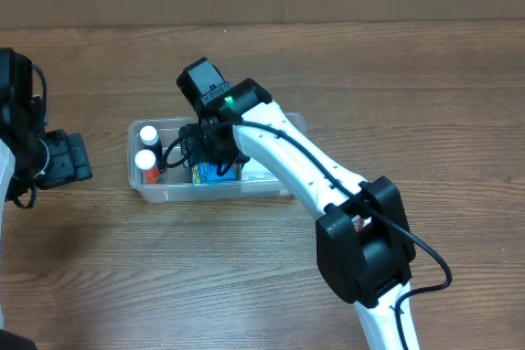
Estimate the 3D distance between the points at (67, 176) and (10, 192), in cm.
7.6
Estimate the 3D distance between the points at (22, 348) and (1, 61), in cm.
30.7
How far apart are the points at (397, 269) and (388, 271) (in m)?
0.014
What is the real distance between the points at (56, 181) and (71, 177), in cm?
1.9
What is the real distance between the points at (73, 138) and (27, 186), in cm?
9.2
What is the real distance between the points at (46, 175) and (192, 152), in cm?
24.5
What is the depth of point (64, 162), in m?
0.655
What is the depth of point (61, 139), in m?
0.662
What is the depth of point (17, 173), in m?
0.605
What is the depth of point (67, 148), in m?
0.659
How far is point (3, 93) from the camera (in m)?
0.491
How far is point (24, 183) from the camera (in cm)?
64.9
